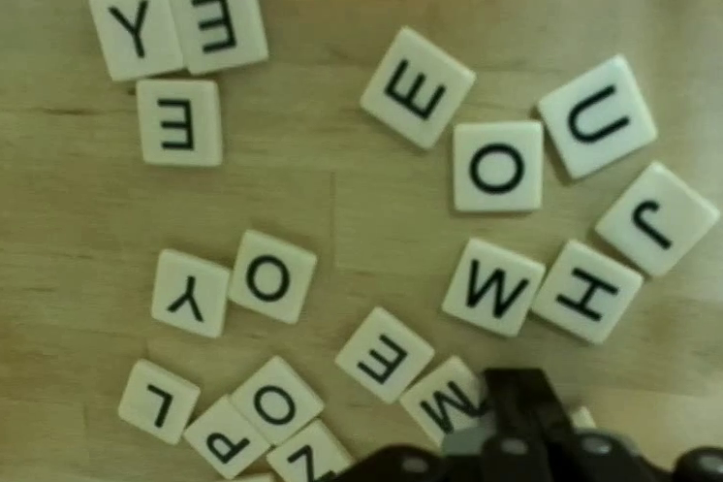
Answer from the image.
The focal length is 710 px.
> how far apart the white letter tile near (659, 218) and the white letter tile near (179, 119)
109 millimetres.
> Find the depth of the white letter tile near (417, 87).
152 millimetres.
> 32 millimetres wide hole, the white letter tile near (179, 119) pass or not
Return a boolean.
True
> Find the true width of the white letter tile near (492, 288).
19 millimetres.
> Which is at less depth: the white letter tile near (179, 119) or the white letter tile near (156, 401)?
The white letter tile near (179, 119).
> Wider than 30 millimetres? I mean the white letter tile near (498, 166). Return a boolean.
False
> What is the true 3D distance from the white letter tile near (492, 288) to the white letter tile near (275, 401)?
64 millimetres.
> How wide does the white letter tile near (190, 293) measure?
19 millimetres.
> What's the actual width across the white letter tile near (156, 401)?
19 millimetres.
